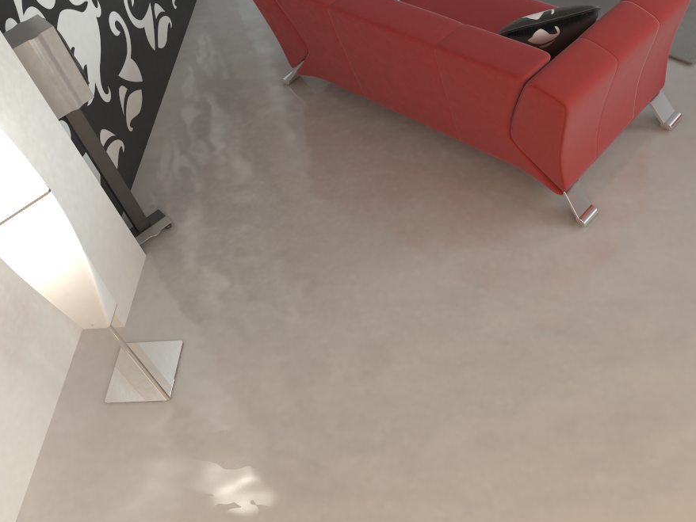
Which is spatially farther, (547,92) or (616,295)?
(616,295)

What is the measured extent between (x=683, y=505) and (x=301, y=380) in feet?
4.57

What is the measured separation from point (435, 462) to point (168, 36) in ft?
10.0

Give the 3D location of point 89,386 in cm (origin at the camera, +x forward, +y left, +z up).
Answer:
(292, 107, -52)

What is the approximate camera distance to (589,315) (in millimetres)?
2688

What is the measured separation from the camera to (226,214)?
341 cm

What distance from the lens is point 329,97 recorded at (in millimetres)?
3827

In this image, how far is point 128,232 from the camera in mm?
3182

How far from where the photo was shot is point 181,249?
3.31 m

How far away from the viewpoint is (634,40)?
2627 millimetres

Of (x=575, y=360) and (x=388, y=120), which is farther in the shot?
(x=388, y=120)

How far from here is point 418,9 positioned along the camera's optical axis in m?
2.90

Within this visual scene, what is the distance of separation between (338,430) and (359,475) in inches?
7.6

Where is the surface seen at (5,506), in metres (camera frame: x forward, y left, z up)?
(2.56, 1.23, -0.89)

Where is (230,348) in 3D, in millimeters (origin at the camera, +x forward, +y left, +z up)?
(2907, 485, -363)

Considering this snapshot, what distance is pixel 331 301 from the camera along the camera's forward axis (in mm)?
2961

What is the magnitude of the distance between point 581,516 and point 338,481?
2.68 feet

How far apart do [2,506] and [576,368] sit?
2.13 m

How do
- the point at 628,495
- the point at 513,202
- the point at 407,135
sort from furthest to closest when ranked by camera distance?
the point at 407,135 → the point at 513,202 → the point at 628,495

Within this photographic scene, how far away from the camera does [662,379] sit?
8.12 feet

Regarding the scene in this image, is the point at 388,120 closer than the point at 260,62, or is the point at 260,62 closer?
the point at 388,120

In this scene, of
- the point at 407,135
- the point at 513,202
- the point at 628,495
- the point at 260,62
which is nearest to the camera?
the point at 628,495

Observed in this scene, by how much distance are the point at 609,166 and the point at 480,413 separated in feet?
4.43
